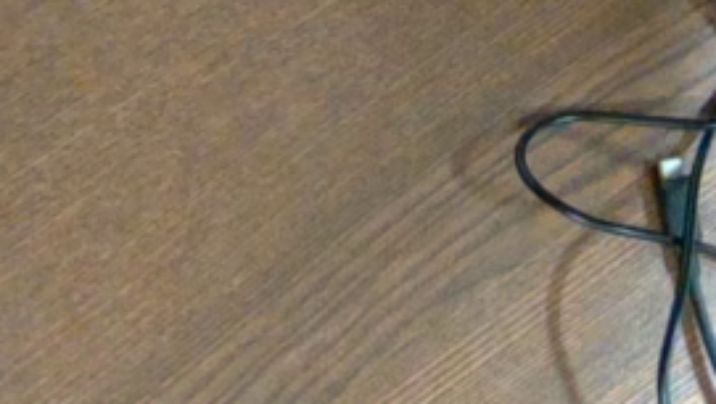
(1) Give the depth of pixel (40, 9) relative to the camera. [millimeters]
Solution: I'd say 270mm.
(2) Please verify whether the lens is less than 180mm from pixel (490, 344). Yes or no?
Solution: no
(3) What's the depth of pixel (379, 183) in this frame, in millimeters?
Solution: The camera is 285mm from pixel (379, 183).
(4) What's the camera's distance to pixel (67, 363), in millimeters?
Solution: Pixel (67, 363) sits about 270mm away.
